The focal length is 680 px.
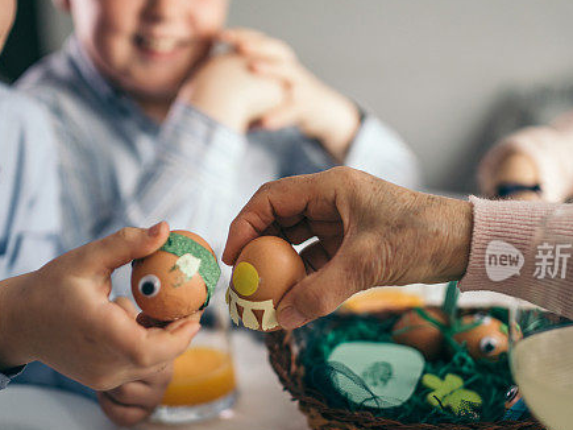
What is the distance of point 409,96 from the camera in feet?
9.22

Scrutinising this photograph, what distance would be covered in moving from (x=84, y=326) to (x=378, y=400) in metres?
0.26

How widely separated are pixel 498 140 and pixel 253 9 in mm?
1077

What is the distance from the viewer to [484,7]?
107 inches

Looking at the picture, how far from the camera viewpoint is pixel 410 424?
553mm

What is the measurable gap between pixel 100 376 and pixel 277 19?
7.74 feet

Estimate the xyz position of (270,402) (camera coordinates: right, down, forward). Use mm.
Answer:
(-19, 225, 803)

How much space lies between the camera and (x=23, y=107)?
112cm

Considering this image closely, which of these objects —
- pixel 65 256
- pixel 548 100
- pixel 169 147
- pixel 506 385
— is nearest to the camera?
pixel 65 256

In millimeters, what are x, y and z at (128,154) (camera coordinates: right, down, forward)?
(-342, -128, 1463)

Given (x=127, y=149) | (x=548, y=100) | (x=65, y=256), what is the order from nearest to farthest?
(x=65, y=256) < (x=127, y=149) < (x=548, y=100)

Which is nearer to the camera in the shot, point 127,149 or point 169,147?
point 169,147

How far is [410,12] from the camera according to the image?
2721 mm

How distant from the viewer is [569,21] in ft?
8.89

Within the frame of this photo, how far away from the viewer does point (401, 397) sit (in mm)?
626

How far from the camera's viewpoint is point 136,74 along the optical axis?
139 cm

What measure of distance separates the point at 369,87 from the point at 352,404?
2.32m

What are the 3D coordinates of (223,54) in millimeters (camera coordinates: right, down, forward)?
(-126, -314, 1363)

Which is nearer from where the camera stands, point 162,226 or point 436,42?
point 162,226

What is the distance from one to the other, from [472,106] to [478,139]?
0.44 feet

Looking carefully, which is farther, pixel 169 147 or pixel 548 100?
pixel 548 100

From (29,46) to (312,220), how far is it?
2.46 metres

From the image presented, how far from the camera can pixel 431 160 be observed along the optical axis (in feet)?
9.33
